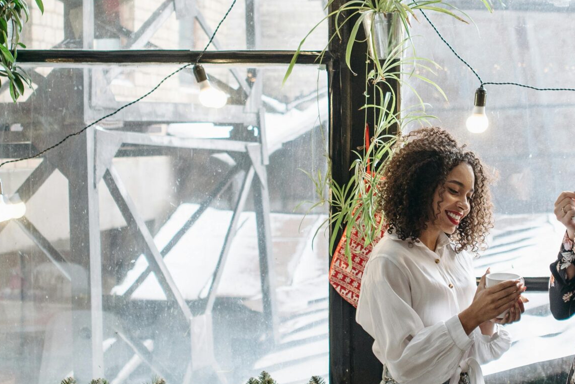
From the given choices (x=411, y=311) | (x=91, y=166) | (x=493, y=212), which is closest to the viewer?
(x=411, y=311)

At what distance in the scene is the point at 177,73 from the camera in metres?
2.96

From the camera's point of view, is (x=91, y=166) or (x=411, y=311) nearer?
(x=411, y=311)

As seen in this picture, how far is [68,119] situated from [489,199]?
154 centimetres

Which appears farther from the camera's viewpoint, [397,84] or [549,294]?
[397,84]

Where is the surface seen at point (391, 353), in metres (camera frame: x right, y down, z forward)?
(0.26, 0.40, 2.05)

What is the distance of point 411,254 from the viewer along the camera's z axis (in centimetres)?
212

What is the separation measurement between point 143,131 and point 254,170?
42 centimetres

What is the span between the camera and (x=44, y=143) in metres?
3.07

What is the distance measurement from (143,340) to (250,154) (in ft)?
2.48

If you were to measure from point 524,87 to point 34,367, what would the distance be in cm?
198

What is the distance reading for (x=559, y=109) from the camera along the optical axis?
2.80m

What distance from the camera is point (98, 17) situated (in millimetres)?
2979

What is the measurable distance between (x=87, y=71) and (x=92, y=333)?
3.02 ft

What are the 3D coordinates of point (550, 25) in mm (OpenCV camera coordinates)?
(918, -583, 2781)

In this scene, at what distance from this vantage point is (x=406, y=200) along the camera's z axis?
2.16 meters

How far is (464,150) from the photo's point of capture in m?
2.22

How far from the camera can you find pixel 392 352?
205cm

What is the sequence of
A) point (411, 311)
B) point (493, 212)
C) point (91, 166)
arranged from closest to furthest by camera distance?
point (411, 311), point (493, 212), point (91, 166)

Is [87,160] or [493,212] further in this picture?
[87,160]

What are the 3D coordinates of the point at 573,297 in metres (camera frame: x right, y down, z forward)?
(0.74, 0.27, 2.09)

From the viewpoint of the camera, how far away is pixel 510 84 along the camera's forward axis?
2818 mm

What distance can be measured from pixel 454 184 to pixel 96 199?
1.43 meters
